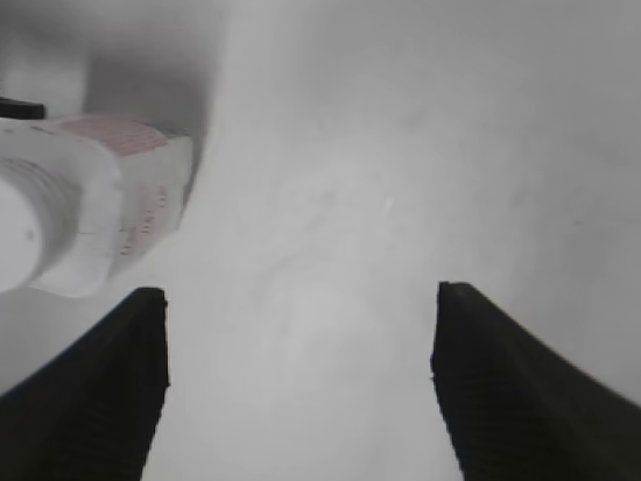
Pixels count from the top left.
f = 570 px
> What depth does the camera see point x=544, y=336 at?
That's 11 inches.
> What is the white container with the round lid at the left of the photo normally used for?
Storing pills or similar contents
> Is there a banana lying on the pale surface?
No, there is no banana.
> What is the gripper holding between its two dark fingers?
Nothing
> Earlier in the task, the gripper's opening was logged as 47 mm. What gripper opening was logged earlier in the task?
47 mm
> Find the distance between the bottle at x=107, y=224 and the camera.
Approximately 8 inches.
